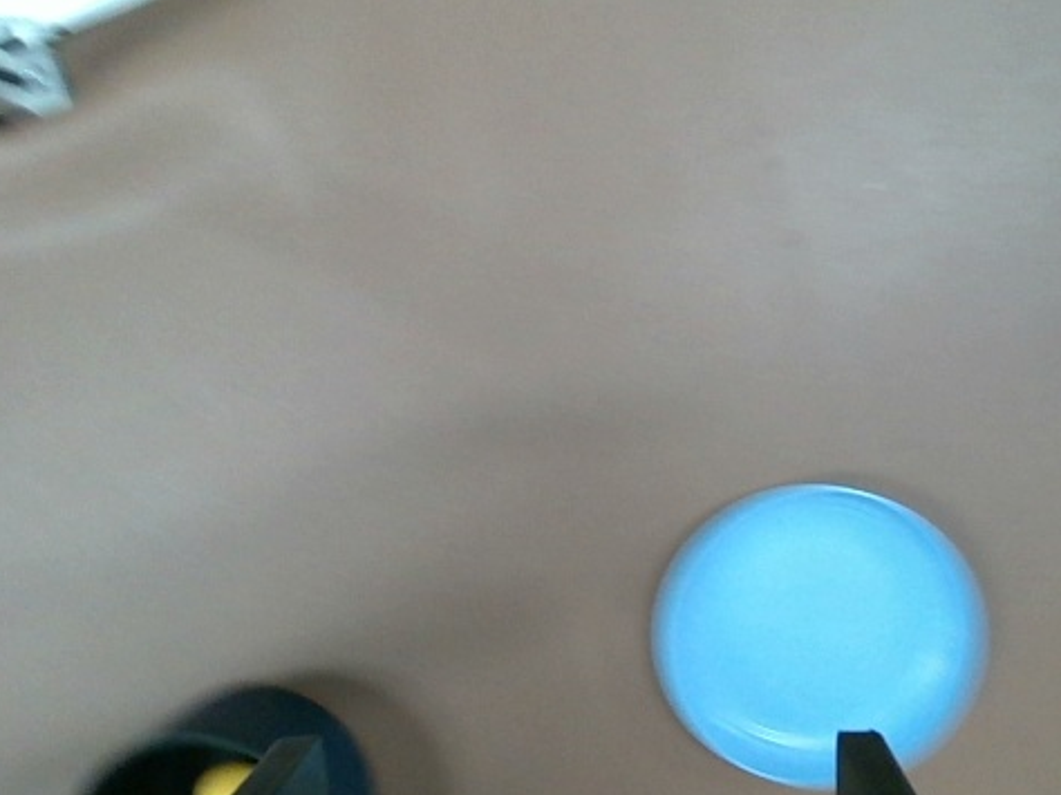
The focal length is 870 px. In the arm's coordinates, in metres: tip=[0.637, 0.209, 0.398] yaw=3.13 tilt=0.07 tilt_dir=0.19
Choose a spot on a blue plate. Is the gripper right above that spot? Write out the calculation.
Blue plate: at (820, 612)
Going straight down, the gripper lands at: (658, 443)
Offset right in the image ≈ 0.104 m
Offset up in the image ≈ -0.111 m
Image right, in the arm's axes = (cos(yaw), sin(yaw)) = (cos(3.13), sin(3.13)) = (-1.000, 0.012)
Image up, in the arm's axes = (-sin(yaw), cos(yaw)) = (-0.012, -1.000)
Move = offset right × image right + offset up × image up = 0.104 × (-1.000, 0.012) + (-0.111) × (-0.012, -1.000) = (-0.103, 0.112) m
New position = tip + move = (0.637, 0.209) + (-0.103, 0.112) = (0.534, 0.321) m
Length of the move = √((-0.103)² + 0.112²) = 0.152 m
Lined up (within 0.02 m)? 0.152 ≥ 0.02, so no
